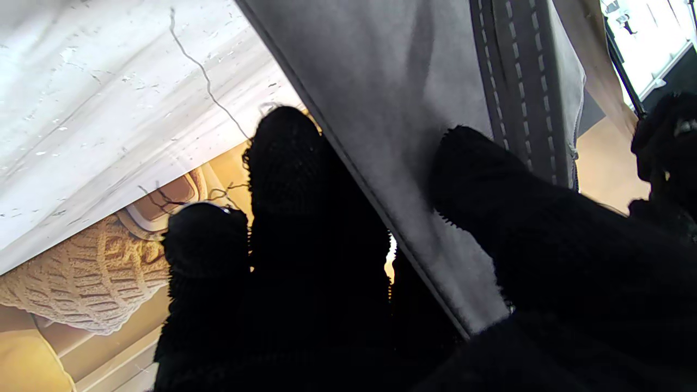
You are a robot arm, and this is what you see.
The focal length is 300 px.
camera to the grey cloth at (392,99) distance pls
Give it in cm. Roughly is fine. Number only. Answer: 9
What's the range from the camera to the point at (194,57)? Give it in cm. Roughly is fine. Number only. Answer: 21
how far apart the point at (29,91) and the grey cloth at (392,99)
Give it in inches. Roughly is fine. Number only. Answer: 7
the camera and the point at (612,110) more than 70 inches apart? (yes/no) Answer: no
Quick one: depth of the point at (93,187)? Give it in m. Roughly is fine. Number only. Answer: 0.32
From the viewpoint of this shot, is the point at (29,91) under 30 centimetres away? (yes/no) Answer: yes
